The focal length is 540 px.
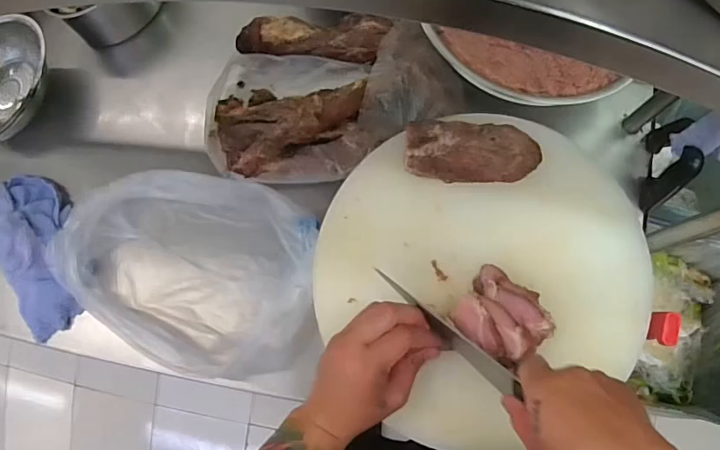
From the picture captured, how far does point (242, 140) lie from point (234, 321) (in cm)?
22.0

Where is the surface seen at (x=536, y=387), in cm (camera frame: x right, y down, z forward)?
(13.0, 11.9, 36.9)

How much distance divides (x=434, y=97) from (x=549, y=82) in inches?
5.55

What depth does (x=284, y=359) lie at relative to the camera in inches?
23.76

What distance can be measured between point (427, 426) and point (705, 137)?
0.453 meters

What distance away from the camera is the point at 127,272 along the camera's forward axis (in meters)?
0.650

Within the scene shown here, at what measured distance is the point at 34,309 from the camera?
24.91 inches

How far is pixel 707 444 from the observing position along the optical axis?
4.292 feet

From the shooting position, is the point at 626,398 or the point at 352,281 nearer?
the point at 626,398

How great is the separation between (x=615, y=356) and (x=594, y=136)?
32.6cm

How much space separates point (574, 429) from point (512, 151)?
30.4 centimetres

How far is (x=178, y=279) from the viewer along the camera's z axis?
0.646 meters

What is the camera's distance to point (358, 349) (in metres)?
0.462

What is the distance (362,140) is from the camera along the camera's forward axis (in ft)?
1.957

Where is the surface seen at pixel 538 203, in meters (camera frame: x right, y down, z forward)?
(0.186, -0.026, 0.546)

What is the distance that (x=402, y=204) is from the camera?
56.0 centimetres

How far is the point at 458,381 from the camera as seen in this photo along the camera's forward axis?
0.502 meters

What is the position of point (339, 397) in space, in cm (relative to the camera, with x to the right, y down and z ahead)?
(-2.0, 15.2, 46.2)

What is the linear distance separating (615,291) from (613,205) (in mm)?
96
